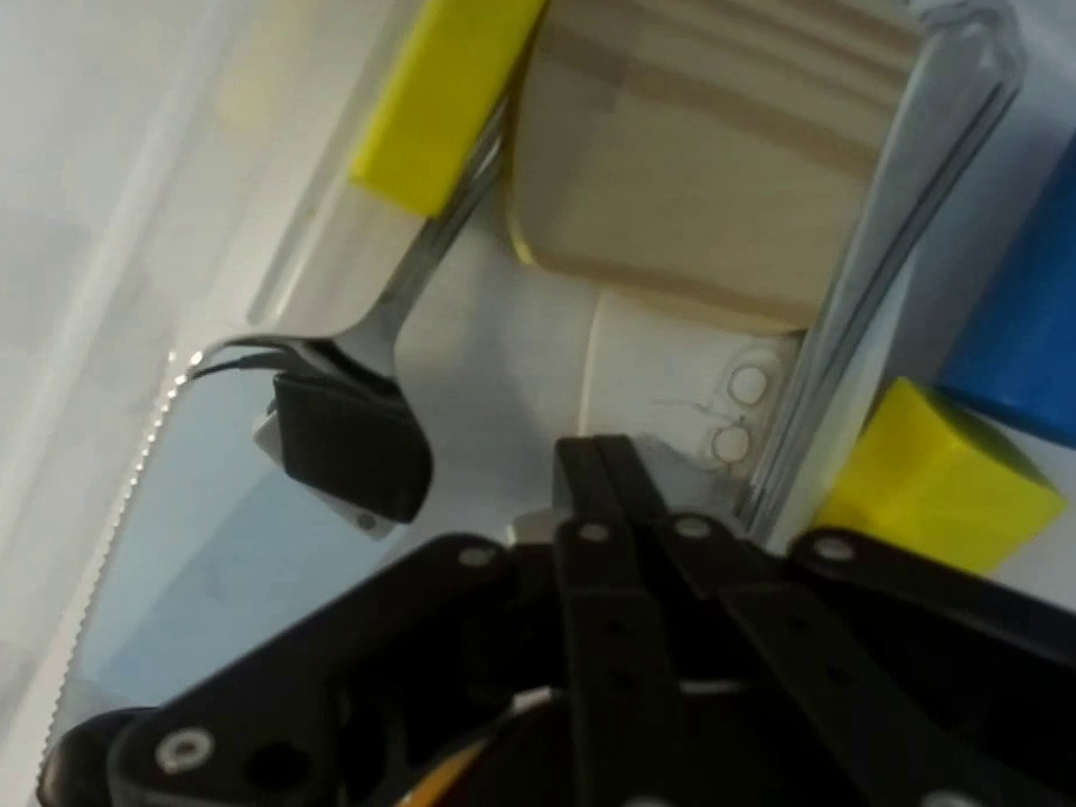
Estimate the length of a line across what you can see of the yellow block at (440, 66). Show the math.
Physical size: about 1.7 cm
Endpoints: (402, 49), (500, 95)
Apparent size = sqrt((500 - 402)^2 + (95 - 49)^2) = 108 px
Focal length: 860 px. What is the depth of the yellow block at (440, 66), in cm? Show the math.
Distance = focal length * physical size / apparent size = 860 * 1.7 / 108 = 13.5 cm
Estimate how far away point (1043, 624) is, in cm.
10.3
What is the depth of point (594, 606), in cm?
10.2
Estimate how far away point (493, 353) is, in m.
0.172
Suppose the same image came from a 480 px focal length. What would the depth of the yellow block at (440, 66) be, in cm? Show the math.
Distance = focal length * physical size / apparent size = 480 * 1.7 / 108 = 7.6 cm
